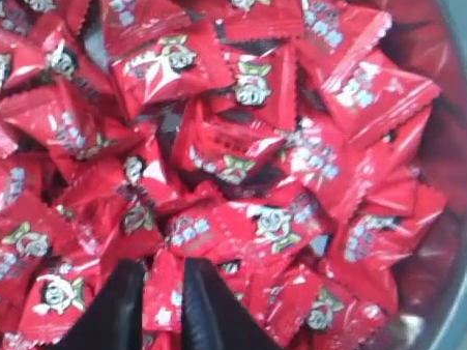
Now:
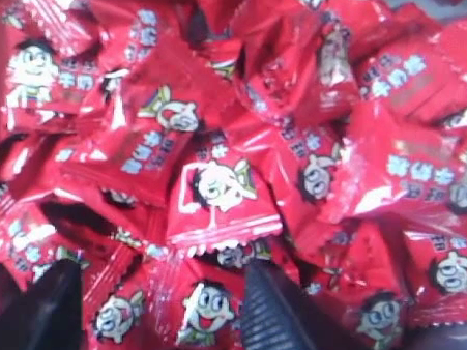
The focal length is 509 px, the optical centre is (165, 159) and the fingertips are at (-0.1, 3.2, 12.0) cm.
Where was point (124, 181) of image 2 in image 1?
out of view
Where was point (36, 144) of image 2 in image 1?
out of view
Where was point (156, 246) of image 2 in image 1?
[11, 334]
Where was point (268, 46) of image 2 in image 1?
[91, 211]
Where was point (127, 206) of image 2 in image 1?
out of view
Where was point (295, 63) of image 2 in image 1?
[108, 225]
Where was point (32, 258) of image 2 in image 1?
out of view
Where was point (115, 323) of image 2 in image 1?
out of view
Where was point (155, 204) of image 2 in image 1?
[14, 302]
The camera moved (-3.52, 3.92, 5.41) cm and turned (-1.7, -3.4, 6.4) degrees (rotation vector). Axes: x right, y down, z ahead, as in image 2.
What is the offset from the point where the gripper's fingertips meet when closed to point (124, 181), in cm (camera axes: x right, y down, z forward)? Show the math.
Same point in image 1: out of view, so can't triangulate
Estimated depth ≈ 13.1 cm
Right of the camera = (x - centre x) × depth / focal length = (124 - 165) × 13.1 / 509 = -1.1 cm
Down from the camera = (y - centre y) × depth / focal length = (181 - 159) × 13.1 / 509 = 0.6 cm
From the fingertips = (right, down, depth) - fingertips = (-1.1, 0.6, 13.1) - (-0.1, 3.2, 12.0) = (-1.0, -2.6, 1.1) cm
If I closed now, would that point be between the fingertips? no
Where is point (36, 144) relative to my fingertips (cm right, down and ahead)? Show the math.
Same point in image 1: out of view, so can't triangulate
Estimated depth ≈ 14.3 cm
Right of the camera = (x - centre x) × depth / focal length = (36 - 165) × 14.3 / 509 = -3.6 cm
Down from the camera = (y - centre y) × depth / focal length = (144 - 159) × 14.3 / 509 = -0.4 cm
From the fingertips = (right, down, depth) - fingertips = (-3.6, -0.4, 14.3) - (-0.1, 3.2, 12.0) = (-3.5, -3.6, 2.3) cm
If I closed now, would that point be between the fingertips? no
